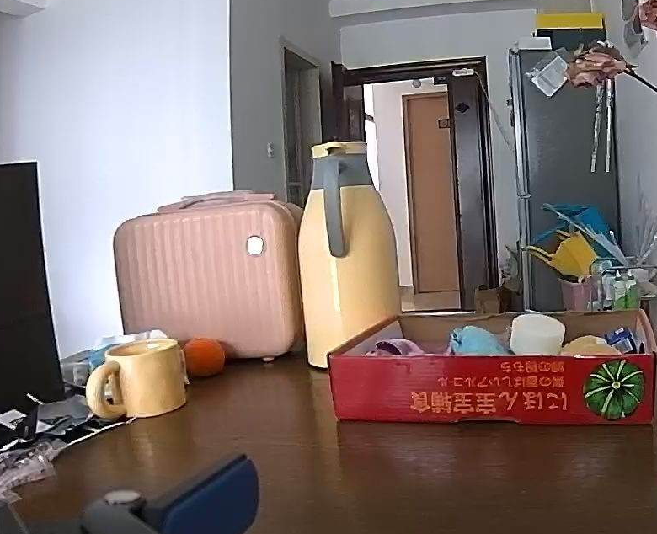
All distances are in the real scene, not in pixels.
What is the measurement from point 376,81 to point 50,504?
503.8 cm

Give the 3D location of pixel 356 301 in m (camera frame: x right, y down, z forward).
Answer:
(0.038, 0.047, 0.848)

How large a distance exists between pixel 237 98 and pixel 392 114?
7.943ft

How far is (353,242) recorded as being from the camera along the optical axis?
2.760 ft

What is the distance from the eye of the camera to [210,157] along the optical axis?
10.761 feet

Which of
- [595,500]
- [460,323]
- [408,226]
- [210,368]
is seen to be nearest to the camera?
[595,500]

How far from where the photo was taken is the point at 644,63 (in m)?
2.27

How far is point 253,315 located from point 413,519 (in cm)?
55.8

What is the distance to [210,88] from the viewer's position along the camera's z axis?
127.70 inches

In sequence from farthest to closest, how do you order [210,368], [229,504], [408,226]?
[408,226], [210,368], [229,504]

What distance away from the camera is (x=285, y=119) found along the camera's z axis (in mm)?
4152

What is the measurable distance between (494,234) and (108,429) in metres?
4.61

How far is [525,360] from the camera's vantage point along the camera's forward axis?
1.839 ft

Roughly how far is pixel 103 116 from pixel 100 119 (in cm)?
2.2

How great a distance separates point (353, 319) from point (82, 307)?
3.19 meters

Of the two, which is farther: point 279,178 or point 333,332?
point 279,178

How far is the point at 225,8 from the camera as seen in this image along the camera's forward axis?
125.24 inches

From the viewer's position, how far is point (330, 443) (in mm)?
591

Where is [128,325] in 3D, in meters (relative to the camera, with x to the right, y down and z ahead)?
(-0.332, 0.090, 0.993)

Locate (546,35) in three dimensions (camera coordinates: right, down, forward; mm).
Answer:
(1202, -1365, 3310)

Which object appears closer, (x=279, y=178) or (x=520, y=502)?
(x=520, y=502)

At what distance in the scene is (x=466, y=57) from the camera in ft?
16.14

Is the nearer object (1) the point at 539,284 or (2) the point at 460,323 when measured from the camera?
(2) the point at 460,323
